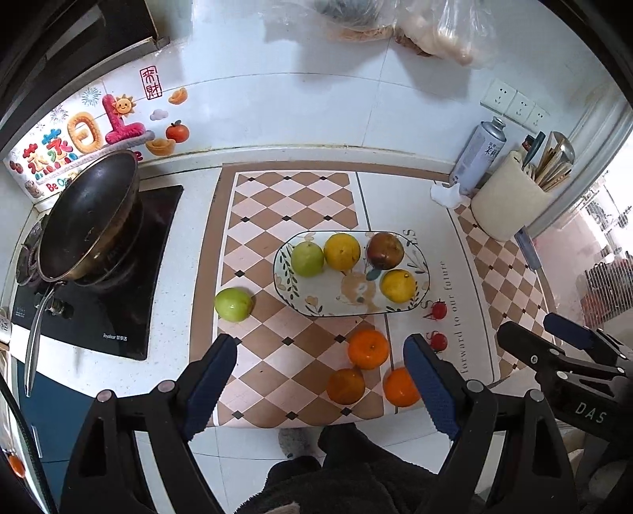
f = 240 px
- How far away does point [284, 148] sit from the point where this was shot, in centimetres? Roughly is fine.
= 52
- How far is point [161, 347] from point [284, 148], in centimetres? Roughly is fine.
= 50
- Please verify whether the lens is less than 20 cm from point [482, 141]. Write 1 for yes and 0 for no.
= 0
